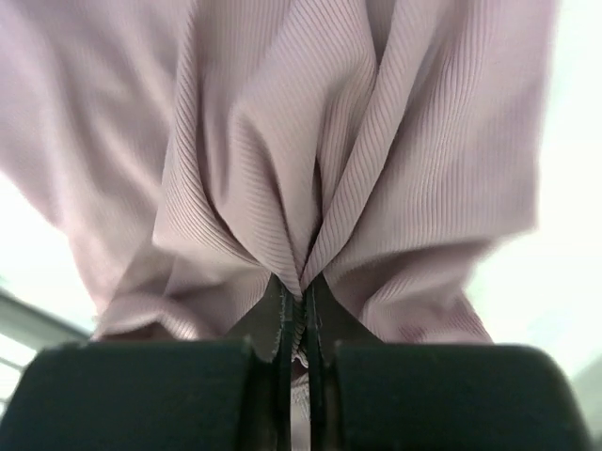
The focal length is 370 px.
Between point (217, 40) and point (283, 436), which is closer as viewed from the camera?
point (283, 436)

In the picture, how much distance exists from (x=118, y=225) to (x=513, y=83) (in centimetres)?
15.6

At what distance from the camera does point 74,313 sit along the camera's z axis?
181mm

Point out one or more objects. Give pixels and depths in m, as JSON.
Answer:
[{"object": "fabric", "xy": [357, 141], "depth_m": 0.121}]

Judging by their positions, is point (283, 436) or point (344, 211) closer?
point (283, 436)

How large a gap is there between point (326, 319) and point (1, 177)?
5.79 inches

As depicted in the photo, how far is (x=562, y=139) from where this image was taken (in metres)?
0.147

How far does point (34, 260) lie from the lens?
0.548ft

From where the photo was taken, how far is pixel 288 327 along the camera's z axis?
0.087 m

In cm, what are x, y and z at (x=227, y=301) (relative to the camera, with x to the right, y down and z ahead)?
(-3.2, 3.0, 15.3)

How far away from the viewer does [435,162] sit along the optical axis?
126mm

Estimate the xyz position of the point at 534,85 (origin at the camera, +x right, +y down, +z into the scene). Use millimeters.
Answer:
(80, -50, 127)

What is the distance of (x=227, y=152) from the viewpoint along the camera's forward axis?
5.01 inches

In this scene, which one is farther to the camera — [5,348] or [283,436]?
[5,348]

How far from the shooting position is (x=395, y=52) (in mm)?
112

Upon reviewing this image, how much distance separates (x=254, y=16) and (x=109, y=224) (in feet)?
0.313

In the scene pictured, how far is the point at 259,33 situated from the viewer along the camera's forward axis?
0.400 feet

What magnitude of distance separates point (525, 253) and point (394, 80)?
0.350ft
